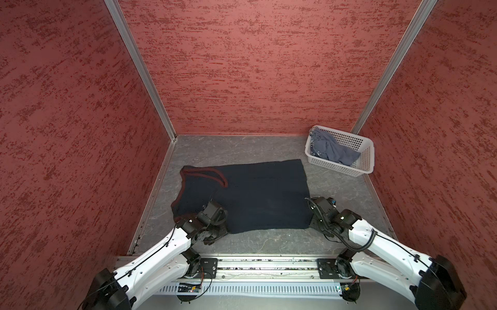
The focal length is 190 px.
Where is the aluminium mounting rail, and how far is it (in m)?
(241, 267), 0.766 m
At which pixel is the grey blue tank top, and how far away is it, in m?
(322, 145), 1.038 m
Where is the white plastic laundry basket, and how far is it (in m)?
(330, 149), 1.045 m
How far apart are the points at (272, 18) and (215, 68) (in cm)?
33.6
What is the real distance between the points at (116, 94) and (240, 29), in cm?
57.6
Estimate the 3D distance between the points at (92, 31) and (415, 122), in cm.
128.9
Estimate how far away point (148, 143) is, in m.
1.000
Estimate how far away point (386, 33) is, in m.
0.817
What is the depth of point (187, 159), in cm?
111.3
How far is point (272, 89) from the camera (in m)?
1.003
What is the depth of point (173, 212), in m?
0.889
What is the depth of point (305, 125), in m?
1.211
